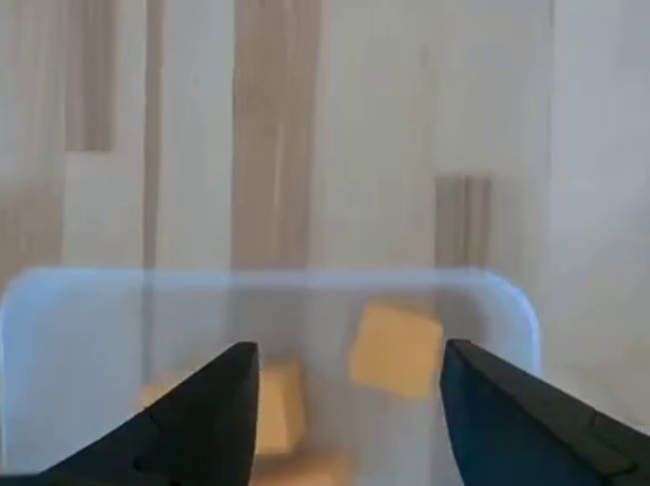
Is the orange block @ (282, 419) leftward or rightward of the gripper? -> Left
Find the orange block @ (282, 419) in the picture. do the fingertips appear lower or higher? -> Higher
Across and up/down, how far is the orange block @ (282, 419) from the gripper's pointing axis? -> Left 0.017 meters and down 0.073 meters
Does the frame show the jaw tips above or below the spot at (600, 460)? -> Above
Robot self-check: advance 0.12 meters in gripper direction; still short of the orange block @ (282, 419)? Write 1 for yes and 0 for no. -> 0
